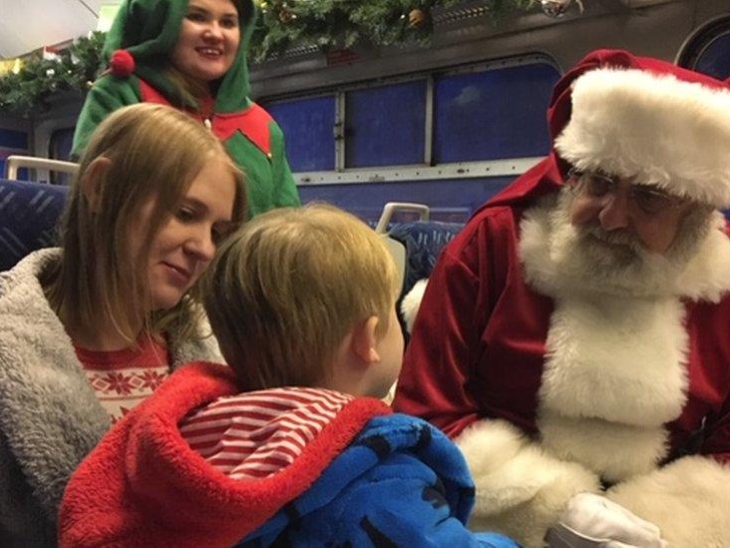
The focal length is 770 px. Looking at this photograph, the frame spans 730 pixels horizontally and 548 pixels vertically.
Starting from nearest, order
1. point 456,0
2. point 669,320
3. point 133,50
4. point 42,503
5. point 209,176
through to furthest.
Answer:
point 42,503 < point 209,176 < point 669,320 < point 133,50 < point 456,0

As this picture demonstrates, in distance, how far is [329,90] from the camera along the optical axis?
15.1 ft

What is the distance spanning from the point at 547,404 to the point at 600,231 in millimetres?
338

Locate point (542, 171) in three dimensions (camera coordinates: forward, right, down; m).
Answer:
(1.61, 0.37, -0.22)

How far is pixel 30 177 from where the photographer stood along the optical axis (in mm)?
6245

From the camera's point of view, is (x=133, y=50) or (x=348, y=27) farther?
(x=348, y=27)

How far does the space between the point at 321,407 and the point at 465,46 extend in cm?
328

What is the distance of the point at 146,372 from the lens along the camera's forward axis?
1.22m

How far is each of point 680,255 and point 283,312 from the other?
2.87 feet

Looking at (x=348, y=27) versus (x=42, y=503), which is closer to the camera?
(x=42, y=503)

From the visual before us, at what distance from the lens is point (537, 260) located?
1486 mm

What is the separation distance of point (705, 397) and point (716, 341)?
4.4 inches

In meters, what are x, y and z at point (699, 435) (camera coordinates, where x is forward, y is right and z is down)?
(1.53, 0.67, 0.32)

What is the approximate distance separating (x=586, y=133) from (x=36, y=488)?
3.55ft

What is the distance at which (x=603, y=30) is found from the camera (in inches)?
129

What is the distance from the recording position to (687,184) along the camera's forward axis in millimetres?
1364

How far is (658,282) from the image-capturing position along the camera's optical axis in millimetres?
1432

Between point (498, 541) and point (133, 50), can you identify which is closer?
point (498, 541)

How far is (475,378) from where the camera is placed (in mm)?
1558

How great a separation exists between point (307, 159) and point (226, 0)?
2.77m

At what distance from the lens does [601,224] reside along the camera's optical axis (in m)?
1.43

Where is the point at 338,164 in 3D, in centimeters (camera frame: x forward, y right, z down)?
(469, -16, -67)

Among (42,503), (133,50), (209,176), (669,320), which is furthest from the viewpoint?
(133,50)
